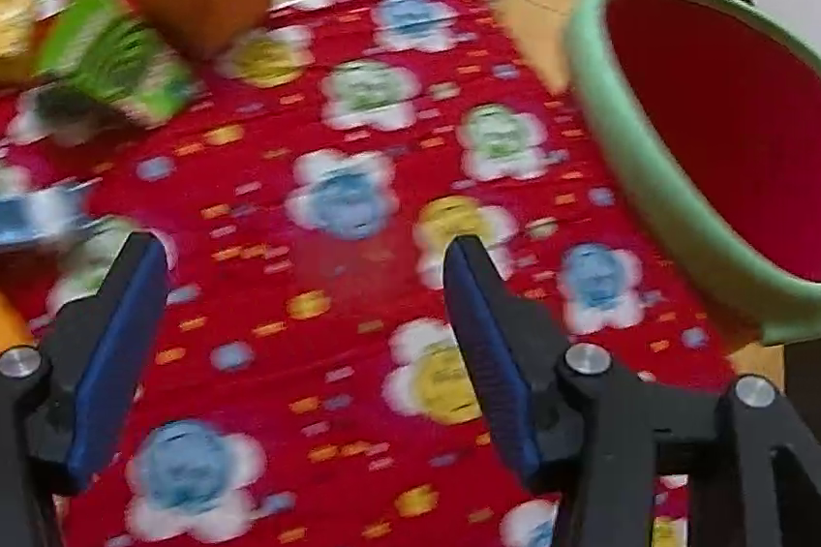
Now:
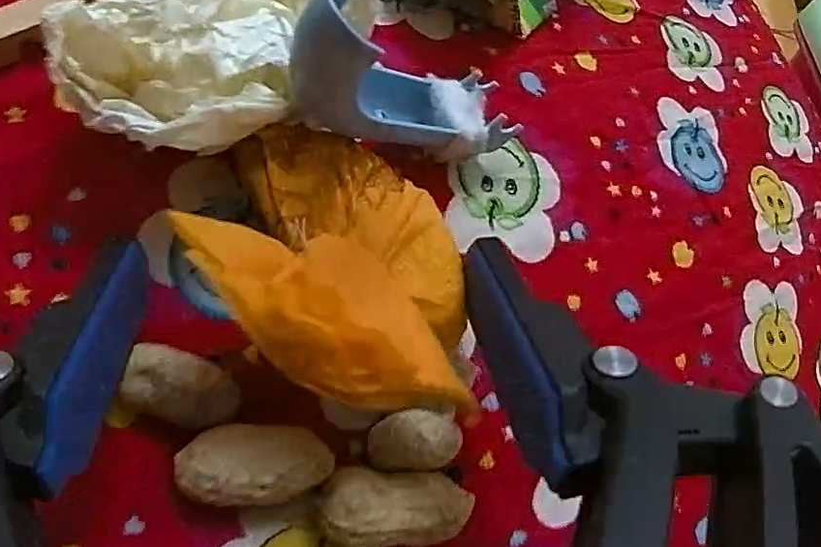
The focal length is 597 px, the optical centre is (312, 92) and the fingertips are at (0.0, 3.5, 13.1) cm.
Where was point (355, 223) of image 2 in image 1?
out of view
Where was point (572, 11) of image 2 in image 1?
[223, 86]
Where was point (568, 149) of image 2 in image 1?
[185, 223]
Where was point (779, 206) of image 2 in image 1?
[476, 234]
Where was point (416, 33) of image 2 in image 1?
[55, 144]
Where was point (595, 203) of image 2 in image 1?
[205, 270]
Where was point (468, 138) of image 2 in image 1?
[48, 235]
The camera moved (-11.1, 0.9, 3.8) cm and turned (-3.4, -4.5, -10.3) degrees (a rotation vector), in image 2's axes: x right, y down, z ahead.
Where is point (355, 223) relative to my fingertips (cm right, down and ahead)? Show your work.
In image 1: out of view, so can't triangulate
Depth ~ 11.2 cm
Right of the camera = (x - centre x) * depth / focal length = (355 - 312) * 11.2 / 597 = 0.8 cm
Down from the camera = (y - centre y) * depth / focal length = (223 - 92) * 11.2 / 597 = 2.5 cm
From the fingertips = (right, down, depth) - fingertips = (0.8, 2.5, 11.2) - (0.0, 3.5, 13.1) = (0.8, -1.0, -1.9) cm
Would the fingertips close on that exact spot? maybe
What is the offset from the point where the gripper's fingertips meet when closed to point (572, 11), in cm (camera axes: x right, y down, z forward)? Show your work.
In image 1: (223, 86)
Lens distortion: too large to triangulate
Depth ~ 20.2 cm
Right of the camera ~ 9.5 cm
Down from the camera ~ -3.0 cm
From the fingertips = (right, down, depth) - fingertips = (9.5, -3.0, 20.2) - (0.0, 3.5, 13.1) = (9.5, -6.5, 7.1) cm
Would the fingertips close on that exact spot? no
